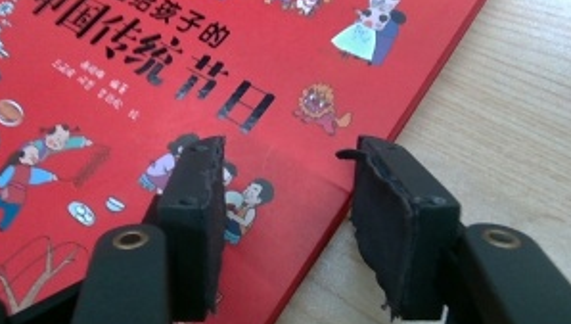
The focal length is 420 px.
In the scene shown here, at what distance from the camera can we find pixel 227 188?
0.107 m

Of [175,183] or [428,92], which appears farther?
[428,92]

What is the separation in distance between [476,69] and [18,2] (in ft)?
0.585

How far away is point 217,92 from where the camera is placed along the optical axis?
13.5 centimetres

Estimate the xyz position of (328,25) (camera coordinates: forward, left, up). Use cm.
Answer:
(14.4, -1.5, 4.7)

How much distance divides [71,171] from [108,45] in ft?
0.167

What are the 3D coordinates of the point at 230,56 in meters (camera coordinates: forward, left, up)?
(0.141, 0.019, 0.036)

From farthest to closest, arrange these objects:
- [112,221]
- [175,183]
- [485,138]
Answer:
[485,138], [112,221], [175,183]

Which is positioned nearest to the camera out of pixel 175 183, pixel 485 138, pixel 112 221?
pixel 175 183

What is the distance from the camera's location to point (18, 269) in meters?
0.106

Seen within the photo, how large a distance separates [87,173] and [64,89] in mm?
33

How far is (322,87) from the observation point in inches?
4.75

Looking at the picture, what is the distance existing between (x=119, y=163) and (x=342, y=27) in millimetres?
85

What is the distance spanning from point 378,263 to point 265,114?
6.1 centimetres

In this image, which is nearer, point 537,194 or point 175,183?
point 175,183

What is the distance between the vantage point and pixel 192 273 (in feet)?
0.227

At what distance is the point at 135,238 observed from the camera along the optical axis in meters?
0.065

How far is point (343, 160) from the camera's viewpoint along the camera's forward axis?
4.11 inches

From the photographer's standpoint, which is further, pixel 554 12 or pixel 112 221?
pixel 554 12

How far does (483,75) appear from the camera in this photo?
0.133 metres

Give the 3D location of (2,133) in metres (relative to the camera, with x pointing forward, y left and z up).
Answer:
(0.127, 0.091, 0.009)

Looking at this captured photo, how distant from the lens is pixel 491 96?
0.130m

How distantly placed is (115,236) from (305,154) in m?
0.055
